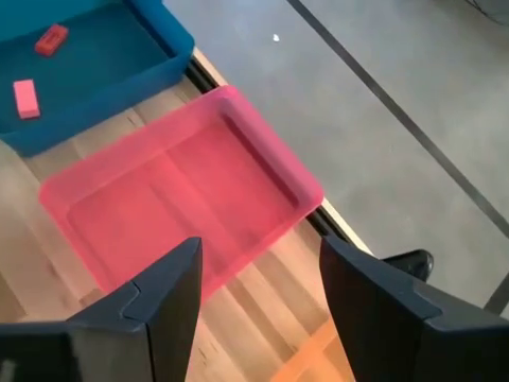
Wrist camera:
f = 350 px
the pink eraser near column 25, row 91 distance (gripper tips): 42.8cm
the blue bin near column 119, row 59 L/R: Left
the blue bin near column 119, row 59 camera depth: 47.2cm
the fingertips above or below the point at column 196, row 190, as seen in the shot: Below
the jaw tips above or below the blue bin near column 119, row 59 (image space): Below
